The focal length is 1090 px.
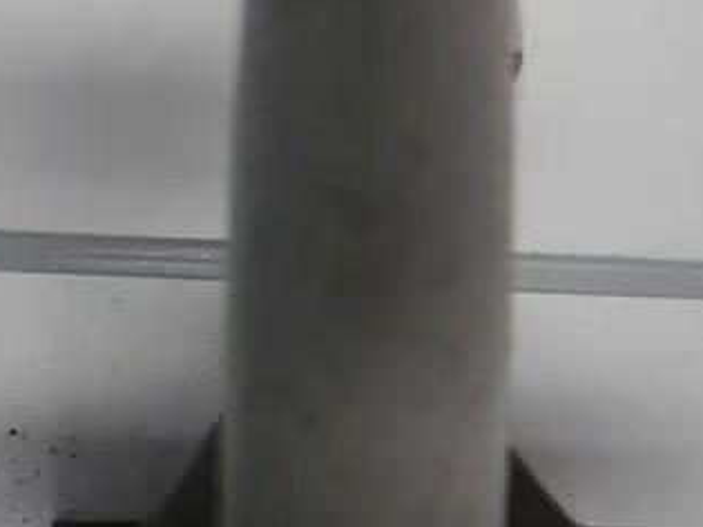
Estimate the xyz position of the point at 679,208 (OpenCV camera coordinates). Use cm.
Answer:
(6.1, -1.0, 20.3)

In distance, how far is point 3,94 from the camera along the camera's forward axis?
0.198 m

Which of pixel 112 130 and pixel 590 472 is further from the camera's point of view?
pixel 590 472

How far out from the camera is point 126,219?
0.204 meters

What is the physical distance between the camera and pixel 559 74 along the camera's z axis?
196 mm

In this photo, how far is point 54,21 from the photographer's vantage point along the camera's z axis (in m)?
0.194

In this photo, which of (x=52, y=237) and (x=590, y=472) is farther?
(x=590, y=472)

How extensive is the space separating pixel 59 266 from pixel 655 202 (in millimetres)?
113

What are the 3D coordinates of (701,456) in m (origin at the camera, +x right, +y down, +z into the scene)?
(0.072, 0.040, 0.225)

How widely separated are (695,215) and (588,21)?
0.137ft

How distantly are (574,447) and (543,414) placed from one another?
0.033ft

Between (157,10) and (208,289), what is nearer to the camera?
(157,10)

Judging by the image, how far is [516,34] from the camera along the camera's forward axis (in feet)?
0.624

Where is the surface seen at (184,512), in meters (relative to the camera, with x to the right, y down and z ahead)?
(-0.015, 0.022, 0.098)

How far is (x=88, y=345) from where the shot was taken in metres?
0.218

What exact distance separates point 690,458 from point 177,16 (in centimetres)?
13.5

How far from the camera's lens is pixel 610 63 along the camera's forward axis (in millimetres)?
195

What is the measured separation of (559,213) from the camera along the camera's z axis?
0.667ft

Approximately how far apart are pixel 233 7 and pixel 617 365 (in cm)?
10.2

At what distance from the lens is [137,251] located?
0.678ft

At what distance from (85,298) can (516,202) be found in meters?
0.086
